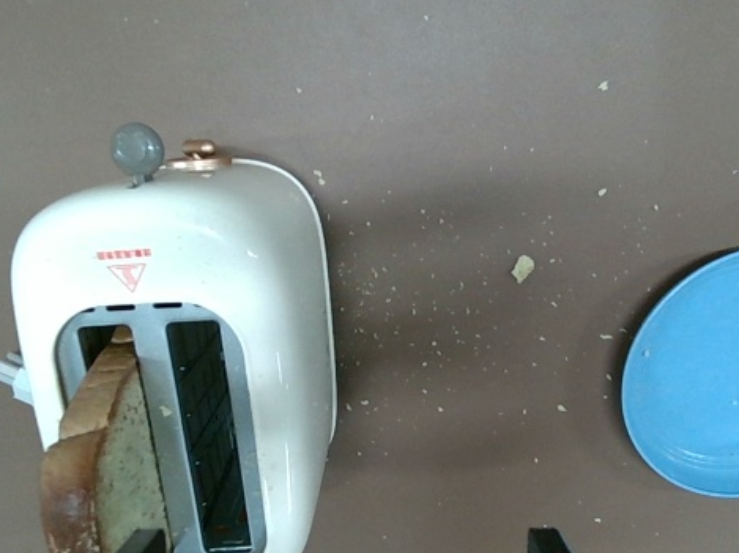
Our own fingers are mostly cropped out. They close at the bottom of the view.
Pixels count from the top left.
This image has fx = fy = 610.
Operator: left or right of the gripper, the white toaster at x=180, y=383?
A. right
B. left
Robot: B
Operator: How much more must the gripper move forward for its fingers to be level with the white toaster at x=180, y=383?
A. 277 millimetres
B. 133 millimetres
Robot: B
